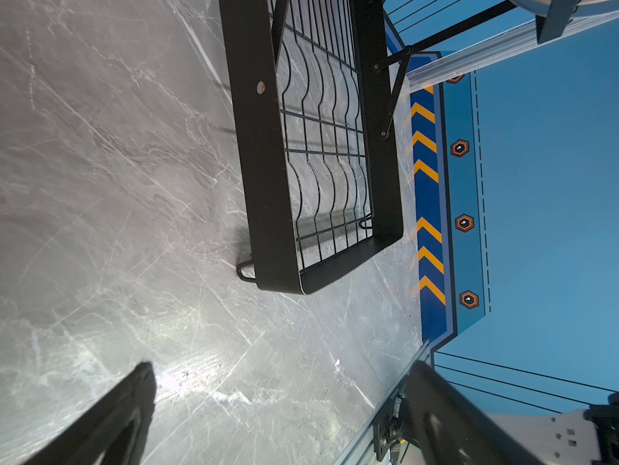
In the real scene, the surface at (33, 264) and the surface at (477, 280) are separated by 874 millimeters, point to point.
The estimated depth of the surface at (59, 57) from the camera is 139 millimeters.
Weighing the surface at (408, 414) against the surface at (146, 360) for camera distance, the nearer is the surface at (146, 360).
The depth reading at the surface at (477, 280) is 754 millimeters.
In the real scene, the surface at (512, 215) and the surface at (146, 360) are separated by 835 millimeters, point to point.
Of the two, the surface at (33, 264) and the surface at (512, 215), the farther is the surface at (512, 215).
